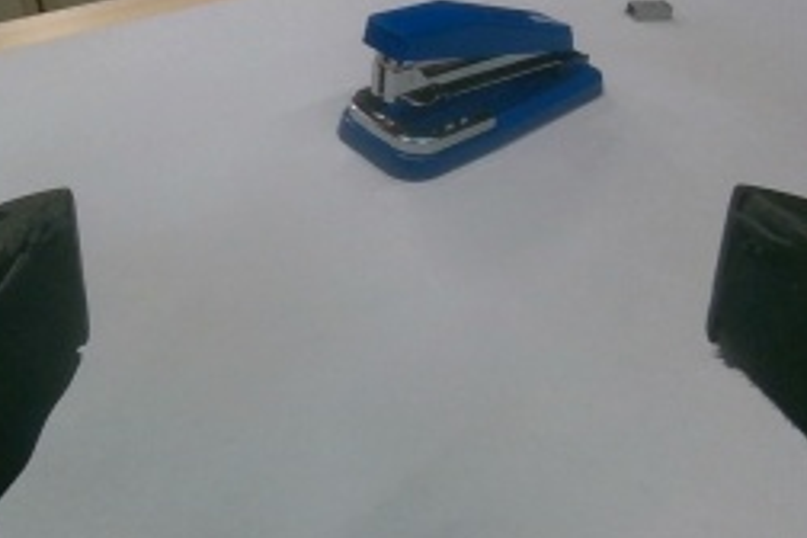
Question: Compared with the staples, which side is the stapler on in the image, left or right?
Answer: left

Question: if the fingers only open to 4 inches, is the stapler too wide for them?
Answer: no

